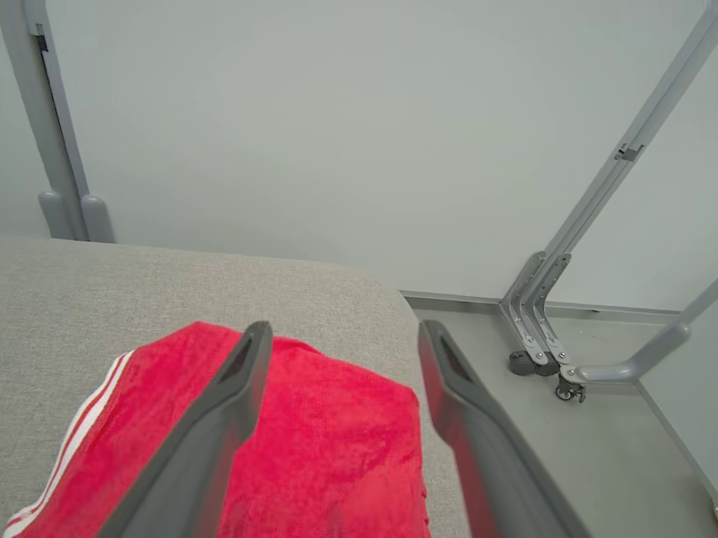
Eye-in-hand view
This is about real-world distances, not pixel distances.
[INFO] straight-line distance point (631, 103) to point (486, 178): 28.7 cm
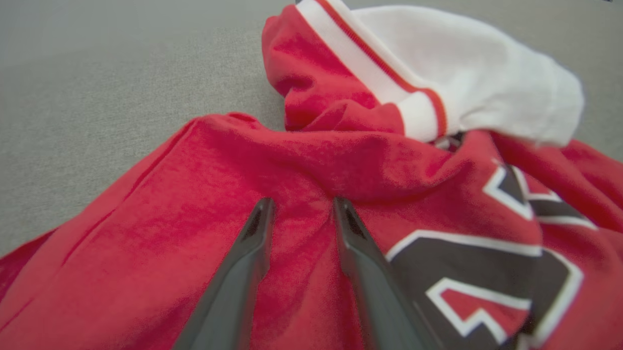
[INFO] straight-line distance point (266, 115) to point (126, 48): 21.3 cm
